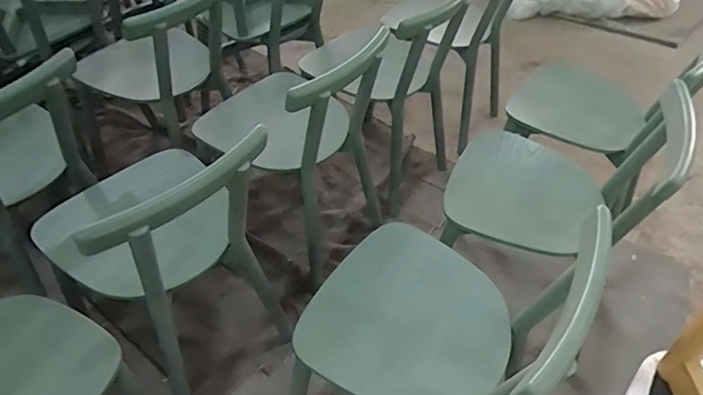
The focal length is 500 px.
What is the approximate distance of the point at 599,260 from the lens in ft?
2.704

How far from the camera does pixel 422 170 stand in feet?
7.005

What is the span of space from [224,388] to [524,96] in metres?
1.304

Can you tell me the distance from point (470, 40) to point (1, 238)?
5.687ft

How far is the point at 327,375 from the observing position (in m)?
0.969

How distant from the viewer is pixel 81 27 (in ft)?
5.124

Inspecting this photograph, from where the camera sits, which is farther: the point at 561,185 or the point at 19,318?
the point at 561,185

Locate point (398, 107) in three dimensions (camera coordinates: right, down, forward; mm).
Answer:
(165, -315, 1750)

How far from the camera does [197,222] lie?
114.2cm

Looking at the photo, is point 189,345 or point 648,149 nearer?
point 648,149

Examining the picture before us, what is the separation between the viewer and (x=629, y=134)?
1603 millimetres

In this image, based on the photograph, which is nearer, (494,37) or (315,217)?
(315,217)

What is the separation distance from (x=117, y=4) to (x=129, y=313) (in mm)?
1645

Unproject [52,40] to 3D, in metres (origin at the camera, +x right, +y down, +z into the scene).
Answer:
(-0.894, -0.471, 1.494)

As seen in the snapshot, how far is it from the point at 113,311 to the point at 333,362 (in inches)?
31.69

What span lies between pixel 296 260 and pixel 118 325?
57.9 cm

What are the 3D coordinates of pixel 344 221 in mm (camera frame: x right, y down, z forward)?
(-26, 90, 1845)

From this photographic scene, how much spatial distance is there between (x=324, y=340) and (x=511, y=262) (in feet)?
3.418

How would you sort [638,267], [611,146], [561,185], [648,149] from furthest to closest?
[638,267], [611,146], [561,185], [648,149]

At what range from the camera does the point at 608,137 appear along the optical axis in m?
1.617

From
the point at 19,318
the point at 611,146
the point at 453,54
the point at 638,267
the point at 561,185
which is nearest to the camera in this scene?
the point at 19,318

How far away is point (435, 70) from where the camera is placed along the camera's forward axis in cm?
181.5

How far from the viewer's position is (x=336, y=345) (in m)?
0.995
